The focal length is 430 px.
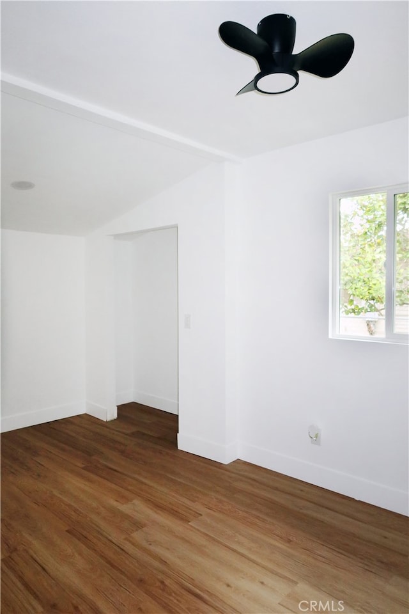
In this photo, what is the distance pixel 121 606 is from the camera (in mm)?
2016

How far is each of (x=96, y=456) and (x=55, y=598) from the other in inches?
70.1

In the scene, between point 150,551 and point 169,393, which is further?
point 169,393

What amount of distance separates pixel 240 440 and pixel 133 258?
112 inches

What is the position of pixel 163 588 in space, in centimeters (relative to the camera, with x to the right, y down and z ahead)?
(-20, 139, 213)

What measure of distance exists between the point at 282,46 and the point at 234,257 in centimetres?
205

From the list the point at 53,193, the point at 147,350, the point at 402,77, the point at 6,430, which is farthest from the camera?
the point at 147,350

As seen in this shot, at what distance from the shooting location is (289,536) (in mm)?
2553

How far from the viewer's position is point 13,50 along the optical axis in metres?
1.95

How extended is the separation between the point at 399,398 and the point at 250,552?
1.32 m

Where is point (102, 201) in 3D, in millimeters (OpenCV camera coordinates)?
(-964, -1000, 4078)

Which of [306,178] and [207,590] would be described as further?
[306,178]

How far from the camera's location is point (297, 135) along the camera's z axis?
3059 mm

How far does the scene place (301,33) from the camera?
1.86 meters

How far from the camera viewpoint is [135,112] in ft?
8.62

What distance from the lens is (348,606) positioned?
78.9 inches

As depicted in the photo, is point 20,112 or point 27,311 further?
point 27,311

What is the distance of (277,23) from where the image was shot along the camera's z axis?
164 cm

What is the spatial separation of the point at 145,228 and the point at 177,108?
178 centimetres

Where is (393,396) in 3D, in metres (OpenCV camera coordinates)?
(1.23, 0.58, 2.81)

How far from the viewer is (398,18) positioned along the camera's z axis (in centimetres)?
176

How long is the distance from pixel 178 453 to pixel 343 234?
234 cm

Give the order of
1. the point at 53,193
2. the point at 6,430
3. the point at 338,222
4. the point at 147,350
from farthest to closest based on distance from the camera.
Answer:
1. the point at 147,350
2. the point at 6,430
3. the point at 53,193
4. the point at 338,222
